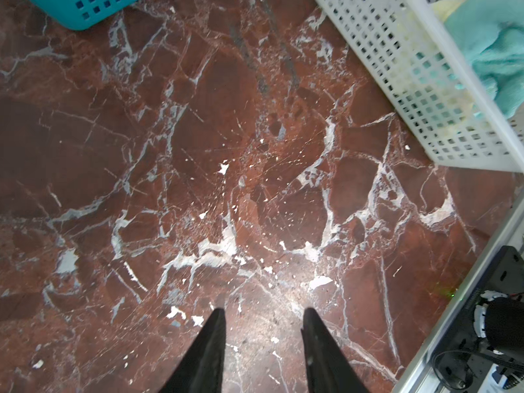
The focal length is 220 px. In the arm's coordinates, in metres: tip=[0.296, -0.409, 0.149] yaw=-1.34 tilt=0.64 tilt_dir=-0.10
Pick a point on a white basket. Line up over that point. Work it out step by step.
White basket: pixel (402, 43)
Where the gripper would land: (230, 267)
Error right in the image ~ 0.159 m
Error up in the image ~ 0.208 m
Image right, in the arm's axes = (cos(yaw), sin(yaw)) = (cos(-1.34), sin(-1.34)) = (0.229, -0.973)
Image up, in the arm's axes = (-sin(yaw), cos(yaw)) = (0.973, 0.229)
Move = error right * image right + error up * image up = 0.159 * (0.229, -0.973) + 0.208 * (0.973, 0.229) = (0.239, -0.107) m
New position = tip + move = (0.296, -0.409) + (0.239, -0.107) = (0.535, -0.516) m
Length of the move = sqrt(0.239**2 + (-0.107)**2) = 0.262 m
Lined up already (within 0.02 m)? 0.262 >= 0.02, so no
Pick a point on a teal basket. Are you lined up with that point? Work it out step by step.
Teal basket: pixel (77, 14)
Where the gripper would land: (230, 267)
Error right in the image ~ -0.137 m
Error up in the image ~ 0.206 m
Image right, in the arm's axes = (cos(yaw), sin(yaw)) = (cos(-1.34), sin(-1.34)) = (0.229, -0.973)
Image up, in the arm's axes = (-sin(yaw), cos(yaw)) = (0.973, 0.229)
Move = error right * image right + error up * image up = -0.137 * (0.229, -0.973) + 0.206 * (0.973, 0.229) = (0.169, 0.180) m
New position = tip + move = (0.296, -0.409) + (0.169, 0.180) = (0.465, -0.229) m
Length of the move = sqrt(0.169**2 + 0.180**2) = 0.247 m
Lined up (within 0.02 m)? 0.247 >= 0.02, so no
